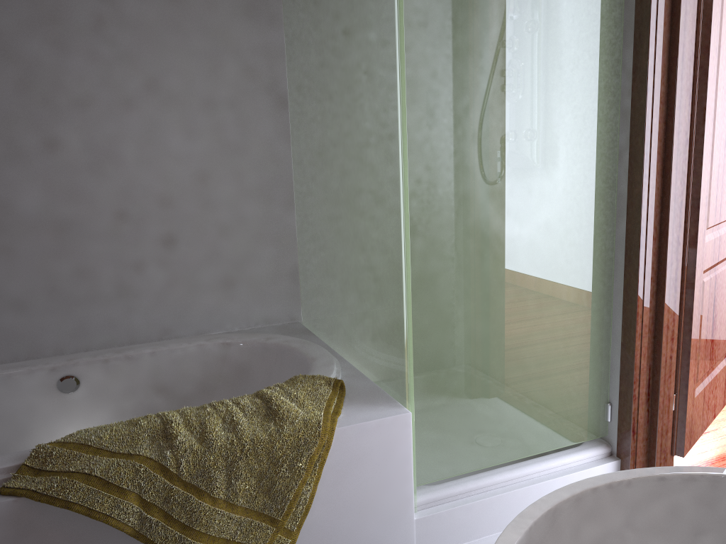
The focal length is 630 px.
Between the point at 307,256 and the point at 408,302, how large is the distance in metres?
0.89

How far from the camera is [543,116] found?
5.87 ft

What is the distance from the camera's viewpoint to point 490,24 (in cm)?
168

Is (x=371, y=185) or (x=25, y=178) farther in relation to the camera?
(x=25, y=178)

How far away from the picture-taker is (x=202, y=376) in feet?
7.64

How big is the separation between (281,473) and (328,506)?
193 millimetres

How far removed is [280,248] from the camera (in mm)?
2580

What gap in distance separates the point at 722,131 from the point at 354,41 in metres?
1.19

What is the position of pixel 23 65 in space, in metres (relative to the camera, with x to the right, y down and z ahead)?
(-1.15, -0.70, 2.13)

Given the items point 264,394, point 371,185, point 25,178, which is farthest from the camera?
point 25,178

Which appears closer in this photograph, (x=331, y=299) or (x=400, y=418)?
(x=400, y=418)

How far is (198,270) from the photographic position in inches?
97.1

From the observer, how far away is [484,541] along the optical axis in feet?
6.13

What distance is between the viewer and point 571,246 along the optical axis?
1906mm

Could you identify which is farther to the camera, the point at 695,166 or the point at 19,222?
the point at 19,222

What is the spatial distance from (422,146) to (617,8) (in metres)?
0.75

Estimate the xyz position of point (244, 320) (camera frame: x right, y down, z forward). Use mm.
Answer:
(-483, 199, 2573)

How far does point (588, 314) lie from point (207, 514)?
1264 mm

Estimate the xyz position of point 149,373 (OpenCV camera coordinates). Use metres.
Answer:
(-0.77, 0.37, 2.26)

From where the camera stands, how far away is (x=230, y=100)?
2406 mm

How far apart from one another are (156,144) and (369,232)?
38.5 inches

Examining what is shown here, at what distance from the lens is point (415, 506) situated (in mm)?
1804

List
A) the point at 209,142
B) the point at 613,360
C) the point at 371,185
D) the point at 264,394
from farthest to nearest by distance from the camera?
the point at 209,142 → the point at 613,360 → the point at 371,185 → the point at 264,394
